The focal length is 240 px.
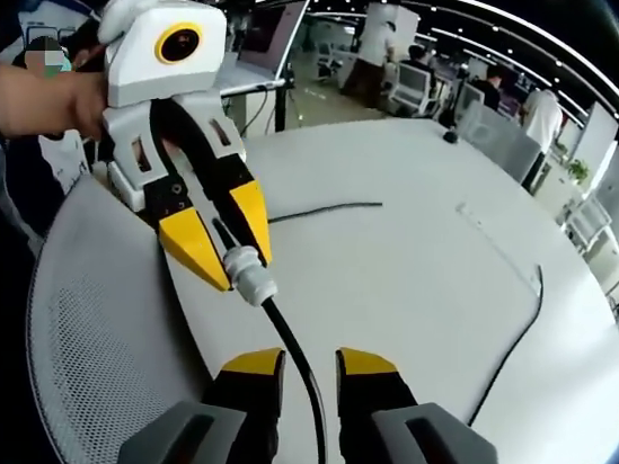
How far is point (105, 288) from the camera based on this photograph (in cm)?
18.5

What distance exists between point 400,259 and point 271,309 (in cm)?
29.7

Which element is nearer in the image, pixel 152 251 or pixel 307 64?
pixel 152 251

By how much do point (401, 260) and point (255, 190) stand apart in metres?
0.30

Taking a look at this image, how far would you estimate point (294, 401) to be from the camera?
0.21 meters

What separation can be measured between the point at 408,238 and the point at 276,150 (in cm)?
35.3

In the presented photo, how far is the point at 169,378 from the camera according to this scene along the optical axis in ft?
0.63

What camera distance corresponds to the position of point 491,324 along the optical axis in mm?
292

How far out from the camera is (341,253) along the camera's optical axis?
0.36 metres

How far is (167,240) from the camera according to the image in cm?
10.4

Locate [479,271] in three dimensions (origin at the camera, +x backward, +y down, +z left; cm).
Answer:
(-36.6, 7.4, -32.3)

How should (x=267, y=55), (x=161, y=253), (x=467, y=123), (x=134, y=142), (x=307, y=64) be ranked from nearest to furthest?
1. (x=134, y=142)
2. (x=161, y=253)
3. (x=267, y=55)
4. (x=467, y=123)
5. (x=307, y=64)

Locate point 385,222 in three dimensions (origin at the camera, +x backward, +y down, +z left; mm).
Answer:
(-417, -17, -136)

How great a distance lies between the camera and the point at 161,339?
22.4cm

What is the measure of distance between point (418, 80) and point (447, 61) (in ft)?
3.90

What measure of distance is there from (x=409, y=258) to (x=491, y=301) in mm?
184

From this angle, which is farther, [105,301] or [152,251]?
[152,251]

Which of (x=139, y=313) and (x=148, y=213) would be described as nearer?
(x=148, y=213)

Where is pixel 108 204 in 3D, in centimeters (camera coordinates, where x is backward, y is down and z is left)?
(-23.9, -3.9, 27.1)

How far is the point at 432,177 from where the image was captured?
0.57 meters

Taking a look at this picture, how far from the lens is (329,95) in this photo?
3.29 meters

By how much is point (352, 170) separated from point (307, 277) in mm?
299

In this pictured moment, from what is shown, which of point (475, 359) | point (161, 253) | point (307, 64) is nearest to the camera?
point (475, 359)
